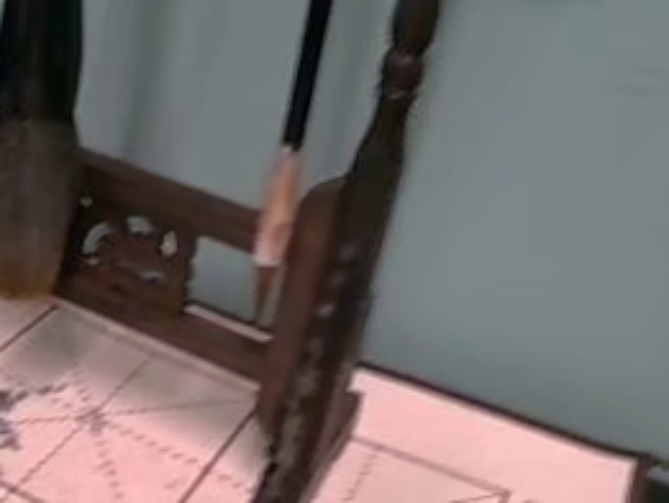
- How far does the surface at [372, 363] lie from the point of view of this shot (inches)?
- 17.4 inches or so.
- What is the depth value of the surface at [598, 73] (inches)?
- It's roughly 14.6 inches from the lens.
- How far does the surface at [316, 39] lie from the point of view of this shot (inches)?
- It's about 10.6 inches away.
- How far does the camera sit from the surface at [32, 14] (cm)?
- Its depth is about 27.8 centimeters.
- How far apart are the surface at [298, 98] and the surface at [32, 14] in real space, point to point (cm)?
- I'd say 7.9 centimeters.
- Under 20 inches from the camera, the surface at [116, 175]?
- Yes.
